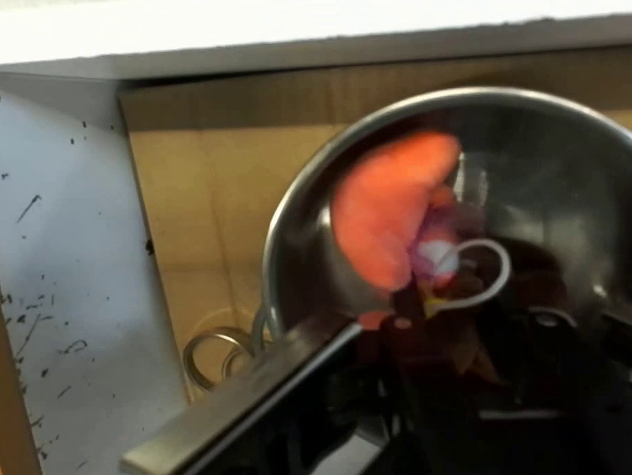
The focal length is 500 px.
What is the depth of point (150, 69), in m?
0.161
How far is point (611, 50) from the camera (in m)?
0.165
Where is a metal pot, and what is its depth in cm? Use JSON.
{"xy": [569, 183], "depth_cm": 16.7}
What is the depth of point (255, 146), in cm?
19.5
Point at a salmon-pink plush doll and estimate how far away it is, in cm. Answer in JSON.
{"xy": [392, 205], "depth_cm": 15.6}
